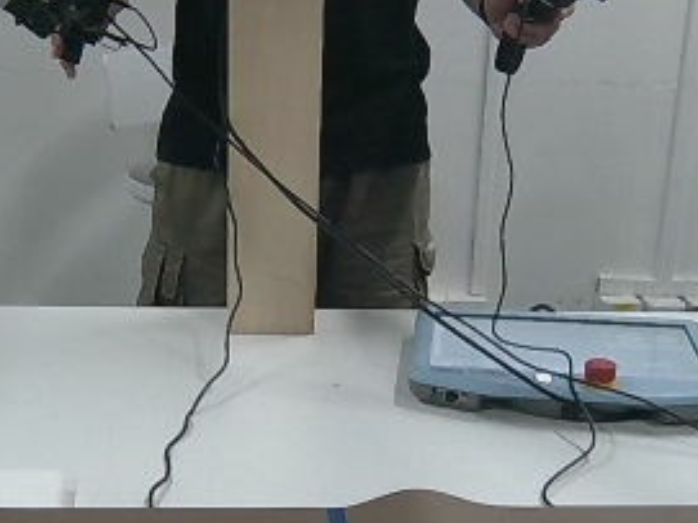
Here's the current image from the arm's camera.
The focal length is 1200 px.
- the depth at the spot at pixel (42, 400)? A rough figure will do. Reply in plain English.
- The spot at pixel (42, 400) lies at roughly 108 cm from the camera.
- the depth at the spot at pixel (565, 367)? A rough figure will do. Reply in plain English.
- The spot at pixel (565, 367) lies at roughly 112 cm from the camera.
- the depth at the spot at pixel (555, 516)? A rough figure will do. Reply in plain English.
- The spot at pixel (555, 516) lies at roughly 68 cm from the camera.
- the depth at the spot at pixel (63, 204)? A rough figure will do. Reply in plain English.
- The spot at pixel (63, 204) lies at roughly 248 cm from the camera.
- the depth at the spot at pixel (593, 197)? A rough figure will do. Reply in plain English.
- The spot at pixel (593, 197) lies at roughly 264 cm from the camera.
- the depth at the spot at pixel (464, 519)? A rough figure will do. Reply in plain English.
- The spot at pixel (464, 519) lies at roughly 67 cm from the camera.
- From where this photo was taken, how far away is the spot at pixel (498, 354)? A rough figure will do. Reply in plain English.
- The depth of the spot at pixel (498, 354) is 115 cm.
